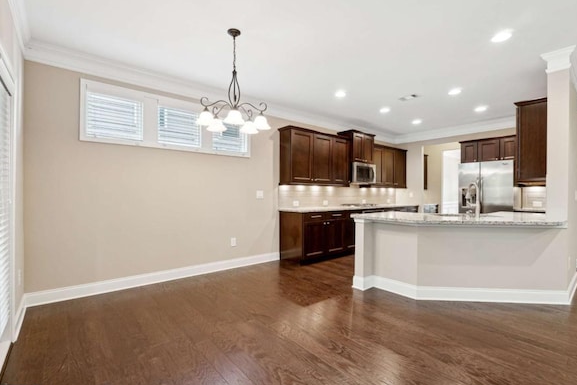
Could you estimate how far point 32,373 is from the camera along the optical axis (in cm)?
196

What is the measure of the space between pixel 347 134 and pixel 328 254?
252cm

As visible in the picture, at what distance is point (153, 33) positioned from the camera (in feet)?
9.51

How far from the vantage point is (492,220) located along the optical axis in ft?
10.0

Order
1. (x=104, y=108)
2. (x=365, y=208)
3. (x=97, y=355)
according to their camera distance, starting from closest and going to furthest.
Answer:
(x=97, y=355) → (x=104, y=108) → (x=365, y=208)

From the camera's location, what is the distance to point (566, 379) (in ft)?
5.93

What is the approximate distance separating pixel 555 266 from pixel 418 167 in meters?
4.61

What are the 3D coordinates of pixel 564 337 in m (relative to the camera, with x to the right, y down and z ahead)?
(2.21, 1.16, 2.33)

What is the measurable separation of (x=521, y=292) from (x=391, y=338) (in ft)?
5.96

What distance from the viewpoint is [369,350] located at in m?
2.18

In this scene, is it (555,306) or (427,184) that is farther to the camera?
(427,184)

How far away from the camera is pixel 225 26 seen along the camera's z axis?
2735mm

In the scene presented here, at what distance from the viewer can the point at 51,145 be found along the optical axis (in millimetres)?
3233

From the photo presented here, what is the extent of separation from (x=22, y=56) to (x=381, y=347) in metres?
4.26

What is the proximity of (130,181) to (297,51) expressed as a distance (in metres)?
2.51

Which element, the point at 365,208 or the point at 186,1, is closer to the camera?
the point at 186,1

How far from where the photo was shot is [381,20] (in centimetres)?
258

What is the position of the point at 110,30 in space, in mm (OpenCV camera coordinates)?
(-1677, -1528, 2867)

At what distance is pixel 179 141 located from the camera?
4133 mm

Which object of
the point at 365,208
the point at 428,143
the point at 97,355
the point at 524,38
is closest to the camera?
the point at 97,355

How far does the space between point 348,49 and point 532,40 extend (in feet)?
5.77

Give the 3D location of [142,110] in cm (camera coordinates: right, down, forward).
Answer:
(-184, -104, 383)

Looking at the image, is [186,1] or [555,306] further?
[555,306]
